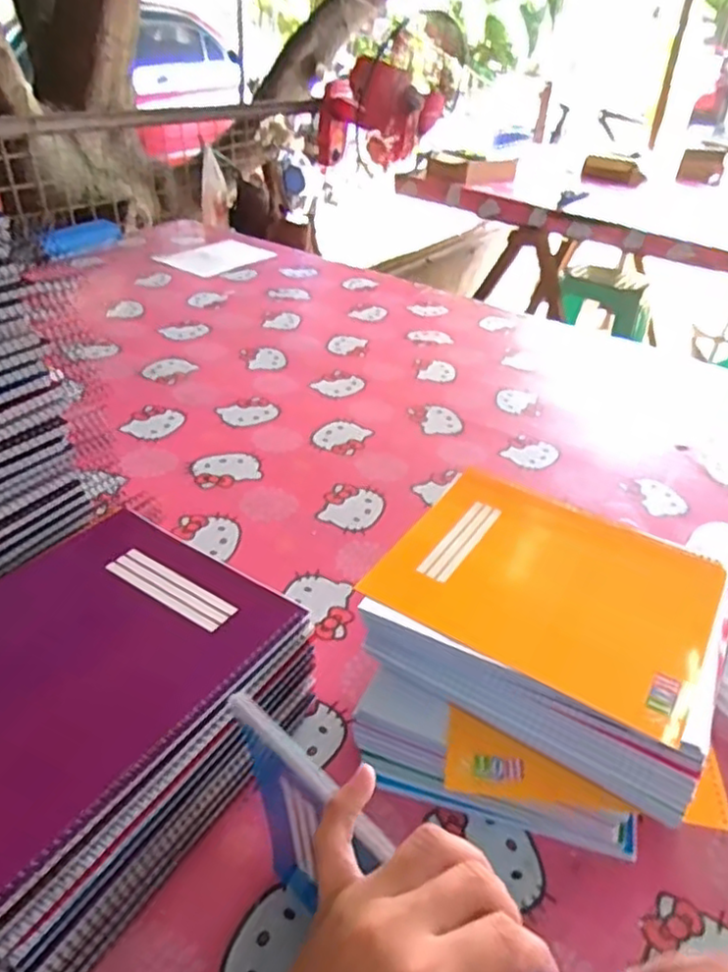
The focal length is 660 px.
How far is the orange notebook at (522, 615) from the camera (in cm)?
54.0
